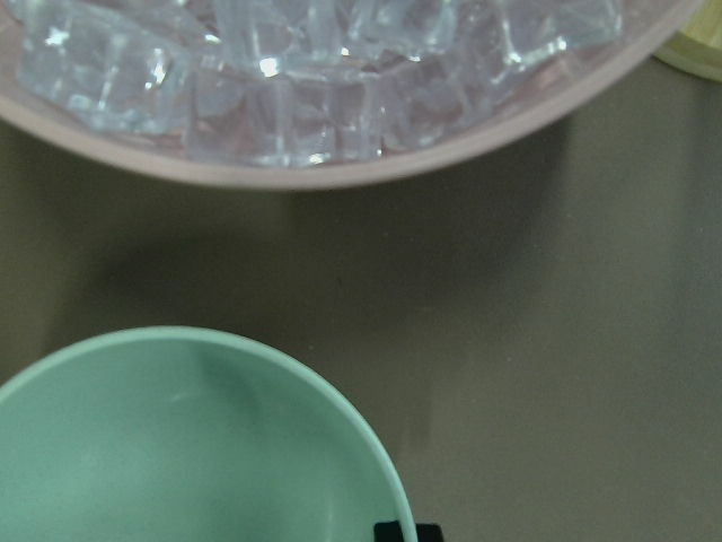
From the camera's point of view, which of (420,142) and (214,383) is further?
(214,383)

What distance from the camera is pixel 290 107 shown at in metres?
0.12

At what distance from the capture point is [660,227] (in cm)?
18.8

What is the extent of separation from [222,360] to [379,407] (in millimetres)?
58

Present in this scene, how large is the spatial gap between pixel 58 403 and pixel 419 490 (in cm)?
12.4

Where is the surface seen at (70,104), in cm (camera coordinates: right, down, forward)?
(-5.9, -3.3, 10.5)

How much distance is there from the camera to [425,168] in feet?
0.30

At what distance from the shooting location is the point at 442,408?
189 millimetres

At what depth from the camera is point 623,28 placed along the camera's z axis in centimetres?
9.9

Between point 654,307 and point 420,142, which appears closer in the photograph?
point 420,142

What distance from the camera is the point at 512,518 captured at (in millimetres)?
190

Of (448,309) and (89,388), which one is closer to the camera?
(89,388)

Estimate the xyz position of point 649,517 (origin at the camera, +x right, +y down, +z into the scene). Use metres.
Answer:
(0.105, 0.091, 0.191)

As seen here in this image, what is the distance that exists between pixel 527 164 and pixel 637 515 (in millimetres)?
135

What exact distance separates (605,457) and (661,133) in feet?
0.39

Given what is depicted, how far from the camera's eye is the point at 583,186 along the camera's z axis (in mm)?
188

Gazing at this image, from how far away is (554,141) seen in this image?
0.614 ft
